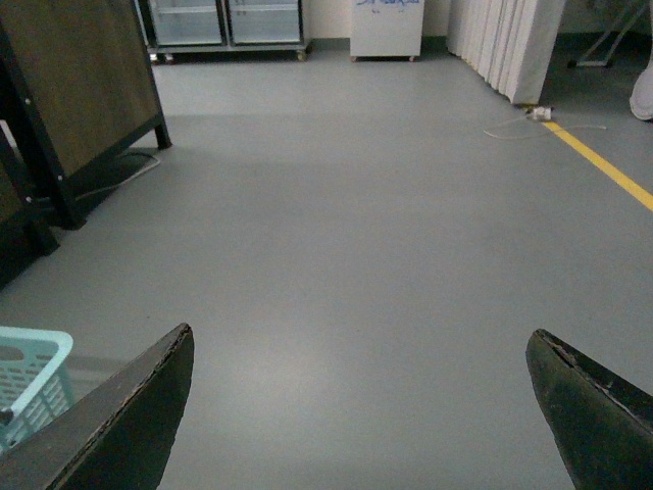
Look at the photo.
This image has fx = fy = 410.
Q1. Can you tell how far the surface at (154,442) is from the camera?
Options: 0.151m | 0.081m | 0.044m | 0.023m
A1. 0.081m

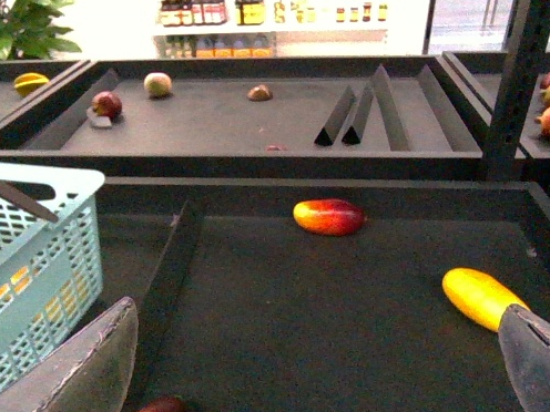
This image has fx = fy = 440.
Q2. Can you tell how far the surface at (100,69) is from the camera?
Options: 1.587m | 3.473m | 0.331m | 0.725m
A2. 1.587m

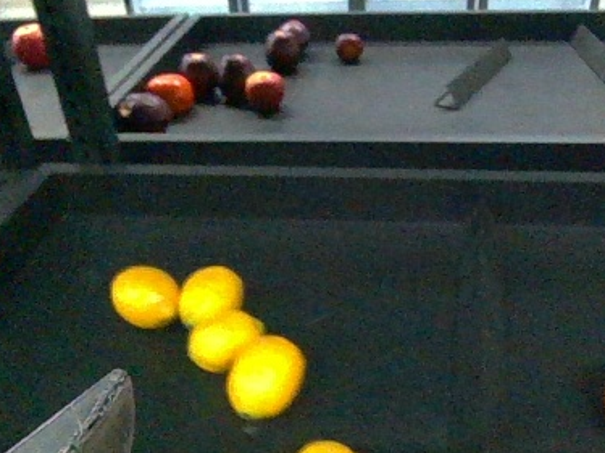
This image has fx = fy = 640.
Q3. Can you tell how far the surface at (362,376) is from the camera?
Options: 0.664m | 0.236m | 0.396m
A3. 0.664m

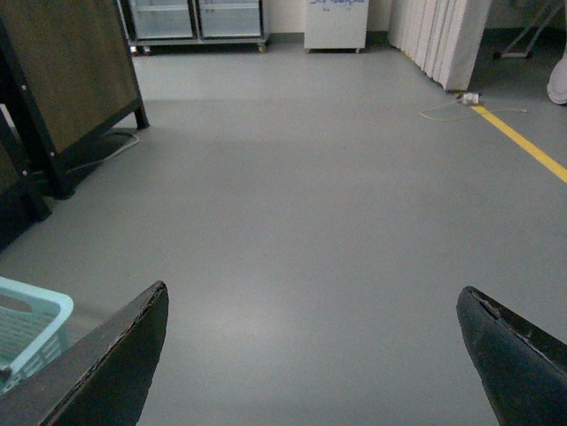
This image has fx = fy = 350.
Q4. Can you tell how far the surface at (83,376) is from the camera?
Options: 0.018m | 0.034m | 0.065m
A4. 0.065m

